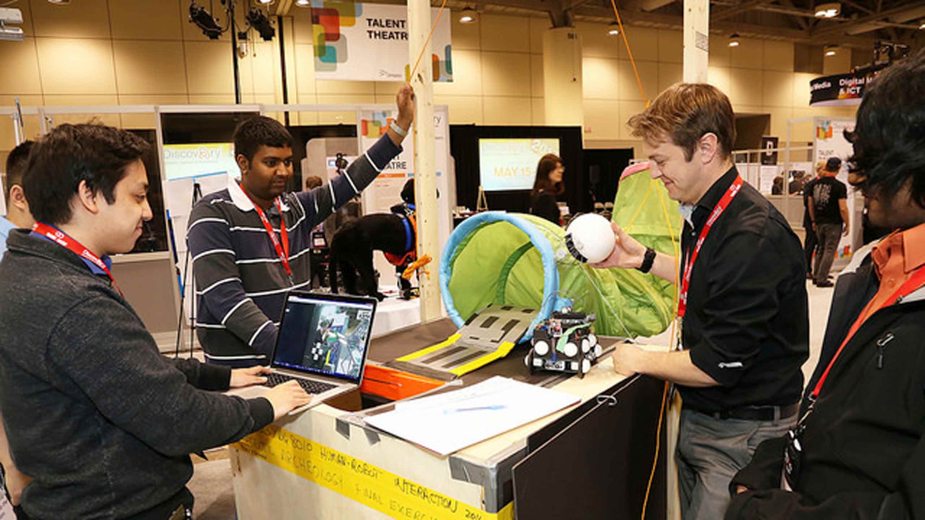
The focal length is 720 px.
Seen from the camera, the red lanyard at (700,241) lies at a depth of 1.70 m.
